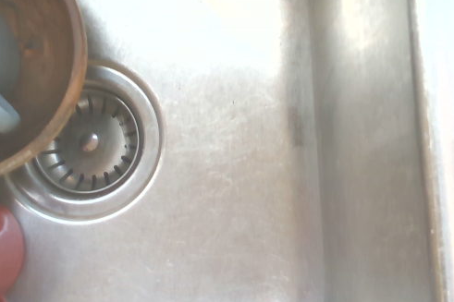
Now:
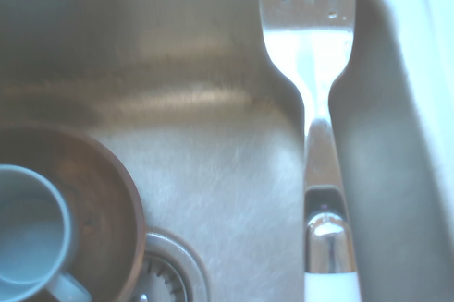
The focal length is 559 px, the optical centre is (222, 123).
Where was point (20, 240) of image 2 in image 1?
out of view
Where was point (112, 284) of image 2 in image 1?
[50, 113]
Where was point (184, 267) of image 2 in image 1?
[136, 104]
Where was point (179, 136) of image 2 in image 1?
out of view
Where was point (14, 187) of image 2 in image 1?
out of view
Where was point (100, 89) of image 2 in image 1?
out of view
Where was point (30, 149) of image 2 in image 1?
out of view
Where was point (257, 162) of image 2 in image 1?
out of view
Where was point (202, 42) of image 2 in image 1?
out of view
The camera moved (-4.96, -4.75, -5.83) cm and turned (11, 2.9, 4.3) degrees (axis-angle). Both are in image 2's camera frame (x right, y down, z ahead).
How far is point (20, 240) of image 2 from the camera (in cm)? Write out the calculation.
In image 1: out of view, so can't triangulate
Estimated depth ~ 43.5 cm
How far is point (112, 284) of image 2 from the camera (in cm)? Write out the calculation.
In image 1: (50, 113)
Lens distortion: small
Corrected for the turn = (50, 113) rotated by (-11, -2.9, -4.3) degrees = (19, 237)
Parallax in x = 19 - 112 = -93 px
Pixels from centre = 19 - 222 = -203 px
Depth = (focal length * move right - pixels from centre * move ahead) / parallax = (559 * (-4.96) - (-203) * (-5.83)) / (-93) = (-2772.64 - 1183.49) / (-93) = -3956.13 / (-93) = 42.5 cm
